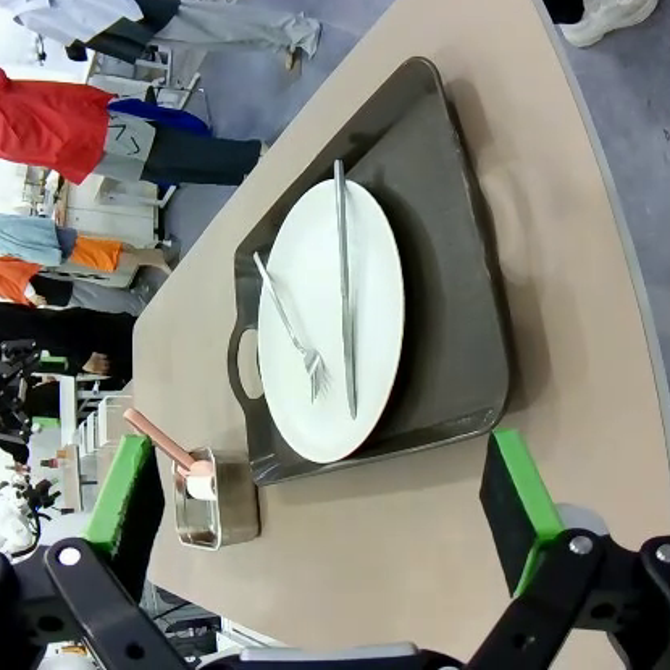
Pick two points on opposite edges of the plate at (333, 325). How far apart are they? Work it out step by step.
Actual span ≈ 25.2 cm
Edges: (331, 181), (331, 460)
Span in pixels = 460 - 181 = 279 px
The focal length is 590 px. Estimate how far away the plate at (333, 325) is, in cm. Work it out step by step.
Depth = focal length × actual span / span in pixels = 590 × 25.2 / 279 = 53.3 cm
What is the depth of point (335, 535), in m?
0.520
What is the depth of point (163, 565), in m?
1.007
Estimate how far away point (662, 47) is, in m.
1.055
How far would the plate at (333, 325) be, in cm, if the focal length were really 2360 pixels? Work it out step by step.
Depth = focal length × actual span / span in pixels = 2360 × 25.2 / 279 = 213.2 cm
